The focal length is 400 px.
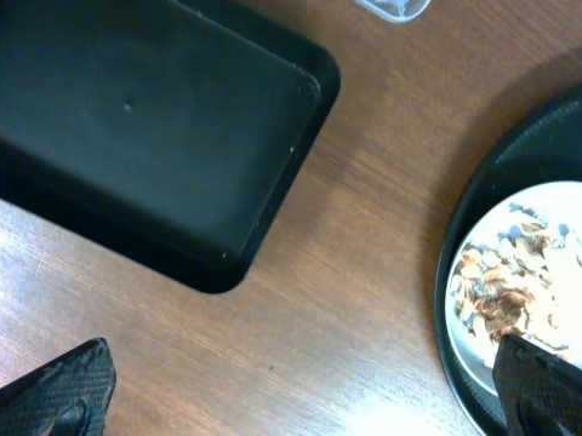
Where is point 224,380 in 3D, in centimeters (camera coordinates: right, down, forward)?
(-5.5, 13.7, 33.1)

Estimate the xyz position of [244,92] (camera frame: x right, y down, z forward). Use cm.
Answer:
(-3.6, -9.7, 30.6)

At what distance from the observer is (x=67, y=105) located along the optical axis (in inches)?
11.98

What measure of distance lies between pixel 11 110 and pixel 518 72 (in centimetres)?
39.7

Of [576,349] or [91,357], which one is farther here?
[576,349]

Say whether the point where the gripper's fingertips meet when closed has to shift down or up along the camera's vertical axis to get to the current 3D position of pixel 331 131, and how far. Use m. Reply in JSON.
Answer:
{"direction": "up", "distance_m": 0.103}

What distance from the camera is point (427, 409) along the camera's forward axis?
13.32 inches

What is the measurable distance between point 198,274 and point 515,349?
25.9cm

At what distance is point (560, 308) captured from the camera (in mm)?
317

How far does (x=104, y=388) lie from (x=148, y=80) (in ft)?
0.862

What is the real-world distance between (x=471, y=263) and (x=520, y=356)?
25.1 cm

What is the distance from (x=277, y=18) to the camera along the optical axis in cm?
30.1

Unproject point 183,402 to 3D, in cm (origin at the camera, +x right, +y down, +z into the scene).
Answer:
(-9.0, 15.5, 33.2)

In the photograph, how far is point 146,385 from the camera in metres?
0.330

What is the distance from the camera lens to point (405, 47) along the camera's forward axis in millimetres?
306

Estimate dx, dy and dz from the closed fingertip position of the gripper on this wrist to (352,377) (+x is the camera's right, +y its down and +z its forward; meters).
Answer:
(0.049, 0.102, 0.238)

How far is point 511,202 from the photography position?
0.308 m

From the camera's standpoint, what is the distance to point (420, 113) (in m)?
0.312

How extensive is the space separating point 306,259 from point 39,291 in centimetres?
21.4

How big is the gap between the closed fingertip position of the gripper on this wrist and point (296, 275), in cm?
22.8

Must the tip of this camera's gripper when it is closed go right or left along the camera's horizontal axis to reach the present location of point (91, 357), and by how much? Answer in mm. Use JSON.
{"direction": "left", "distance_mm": 47}

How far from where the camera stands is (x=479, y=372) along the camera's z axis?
0.315 m

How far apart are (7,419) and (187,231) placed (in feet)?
0.838

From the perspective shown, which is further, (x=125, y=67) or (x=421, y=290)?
(x=421, y=290)

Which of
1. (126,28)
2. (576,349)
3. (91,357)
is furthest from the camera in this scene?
(576,349)

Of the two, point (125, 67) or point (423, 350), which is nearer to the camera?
point (125, 67)

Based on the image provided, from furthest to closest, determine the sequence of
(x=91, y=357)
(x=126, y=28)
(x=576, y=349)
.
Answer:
(x=576, y=349) → (x=126, y=28) → (x=91, y=357)
